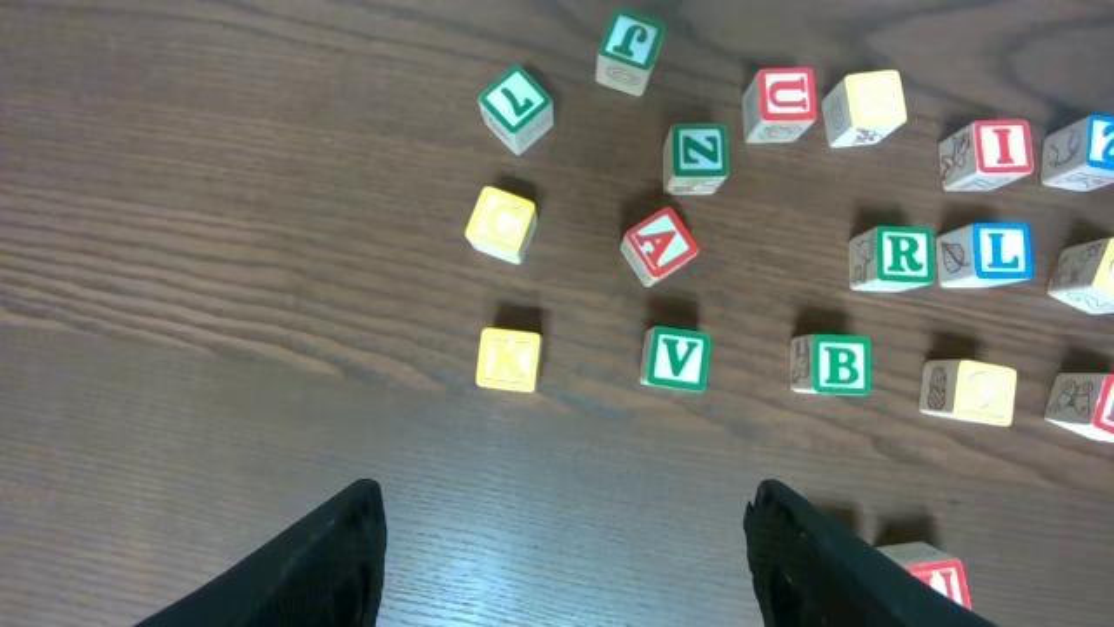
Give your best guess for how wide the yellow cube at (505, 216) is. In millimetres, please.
33 mm.

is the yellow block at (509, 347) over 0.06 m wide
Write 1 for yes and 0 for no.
0

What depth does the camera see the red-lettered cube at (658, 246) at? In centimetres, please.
29.5 cm.

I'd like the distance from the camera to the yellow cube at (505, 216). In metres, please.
0.298 m.

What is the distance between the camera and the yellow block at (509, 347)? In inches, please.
11.4 in.

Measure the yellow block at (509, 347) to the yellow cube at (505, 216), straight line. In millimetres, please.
68 mm.

